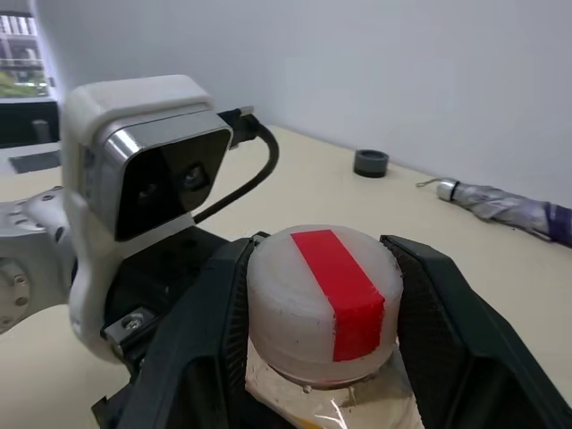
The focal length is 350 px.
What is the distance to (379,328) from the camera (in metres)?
0.078

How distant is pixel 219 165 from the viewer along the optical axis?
13.7 cm

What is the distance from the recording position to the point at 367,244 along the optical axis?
0.093 metres

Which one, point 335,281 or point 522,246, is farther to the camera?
point 522,246

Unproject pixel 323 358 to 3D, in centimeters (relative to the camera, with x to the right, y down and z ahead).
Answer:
(0.9, 3.3, 8.0)

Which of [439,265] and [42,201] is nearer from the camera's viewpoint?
[439,265]

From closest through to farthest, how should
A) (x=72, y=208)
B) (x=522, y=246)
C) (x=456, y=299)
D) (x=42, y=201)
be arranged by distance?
(x=456, y=299) → (x=72, y=208) → (x=42, y=201) → (x=522, y=246)

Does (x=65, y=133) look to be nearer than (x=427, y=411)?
No

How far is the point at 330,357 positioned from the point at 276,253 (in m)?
0.028

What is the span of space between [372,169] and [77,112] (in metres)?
0.603

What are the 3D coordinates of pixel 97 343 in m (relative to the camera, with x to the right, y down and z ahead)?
(-0.078, 0.054, 0.147)

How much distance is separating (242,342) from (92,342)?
0.106 meters

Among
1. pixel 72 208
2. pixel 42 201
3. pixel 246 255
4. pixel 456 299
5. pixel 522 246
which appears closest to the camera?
pixel 456 299

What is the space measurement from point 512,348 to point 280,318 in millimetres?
44

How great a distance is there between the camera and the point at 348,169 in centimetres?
69.5

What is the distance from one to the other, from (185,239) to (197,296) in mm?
93

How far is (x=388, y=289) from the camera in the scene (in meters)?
0.078

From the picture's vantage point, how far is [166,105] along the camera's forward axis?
11.6cm

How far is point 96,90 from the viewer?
10.8 centimetres

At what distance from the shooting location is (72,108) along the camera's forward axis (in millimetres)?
106

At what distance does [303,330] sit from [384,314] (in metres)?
0.018

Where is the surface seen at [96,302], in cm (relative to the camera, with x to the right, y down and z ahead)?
(-7.5, 3.5, 14.1)

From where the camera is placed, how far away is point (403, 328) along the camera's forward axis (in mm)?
82
